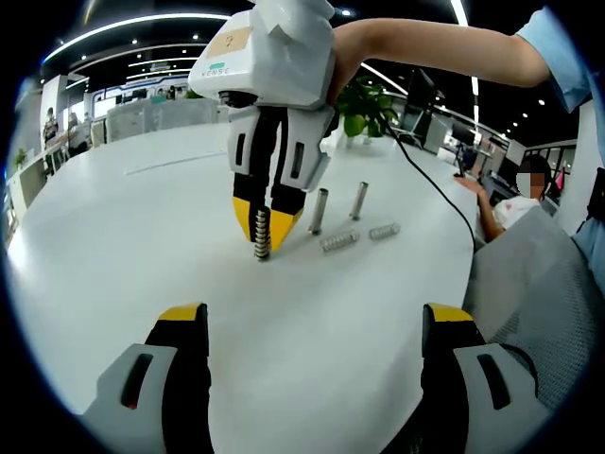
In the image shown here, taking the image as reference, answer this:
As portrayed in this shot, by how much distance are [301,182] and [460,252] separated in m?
0.310

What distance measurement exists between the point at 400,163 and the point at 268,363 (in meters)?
0.830

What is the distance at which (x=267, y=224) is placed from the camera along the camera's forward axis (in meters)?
0.177

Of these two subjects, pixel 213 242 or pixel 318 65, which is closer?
pixel 318 65

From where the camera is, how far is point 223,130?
0.766 meters

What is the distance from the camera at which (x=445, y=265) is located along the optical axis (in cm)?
23.8

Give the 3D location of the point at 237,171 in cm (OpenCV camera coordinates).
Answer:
(-6.1, -4.2, 15.8)

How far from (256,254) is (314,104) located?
14.7 cm

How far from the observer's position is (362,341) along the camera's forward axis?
0.456ft

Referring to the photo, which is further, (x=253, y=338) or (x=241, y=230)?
(x=241, y=230)

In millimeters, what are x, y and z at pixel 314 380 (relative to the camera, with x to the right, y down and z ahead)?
(3, 112, 108)

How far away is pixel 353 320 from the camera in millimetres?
156

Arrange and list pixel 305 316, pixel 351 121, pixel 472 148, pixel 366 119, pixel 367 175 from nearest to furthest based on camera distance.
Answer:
pixel 305 316 → pixel 367 175 → pixel 351 121 → pixel 366 119 → pixel 472 148

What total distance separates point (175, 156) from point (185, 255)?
38.9 centimetres

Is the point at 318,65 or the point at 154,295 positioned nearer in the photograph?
the point at 318,65

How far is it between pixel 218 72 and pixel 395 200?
398 mm

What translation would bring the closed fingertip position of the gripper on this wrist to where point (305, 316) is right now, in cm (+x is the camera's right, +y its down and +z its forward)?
(-0.7, 2.1, 3.8)

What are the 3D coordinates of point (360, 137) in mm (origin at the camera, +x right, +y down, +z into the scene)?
(300, -501, 1101)

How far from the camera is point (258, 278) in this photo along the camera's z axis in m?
0.179

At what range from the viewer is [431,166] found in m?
0.917

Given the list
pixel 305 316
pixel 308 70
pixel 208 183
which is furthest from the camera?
pixel 208 183

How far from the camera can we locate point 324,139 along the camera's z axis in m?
0.742

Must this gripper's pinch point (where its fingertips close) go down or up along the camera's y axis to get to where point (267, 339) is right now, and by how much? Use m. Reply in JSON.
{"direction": "down", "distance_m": 0.031}

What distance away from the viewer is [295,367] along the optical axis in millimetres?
115

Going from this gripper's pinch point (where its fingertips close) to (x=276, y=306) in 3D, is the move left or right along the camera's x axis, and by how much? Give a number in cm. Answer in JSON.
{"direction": "left", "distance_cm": 3.2}

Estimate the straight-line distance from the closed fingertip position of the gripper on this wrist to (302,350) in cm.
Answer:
4.1

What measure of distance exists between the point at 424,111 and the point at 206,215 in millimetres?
2039
